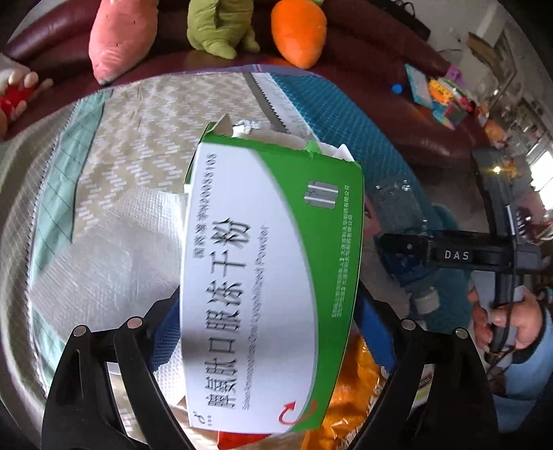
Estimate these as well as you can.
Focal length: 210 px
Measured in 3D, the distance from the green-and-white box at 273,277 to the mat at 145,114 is 12.7 inches.
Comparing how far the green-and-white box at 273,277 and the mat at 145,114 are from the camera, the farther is the mat.
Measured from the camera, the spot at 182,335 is 2.9 inches away.
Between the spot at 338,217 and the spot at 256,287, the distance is 1.7 inches.
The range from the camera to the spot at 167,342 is 2.8 inches.
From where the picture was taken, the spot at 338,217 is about 3.4 inches away.
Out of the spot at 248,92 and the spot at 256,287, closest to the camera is the spot at 256,287.
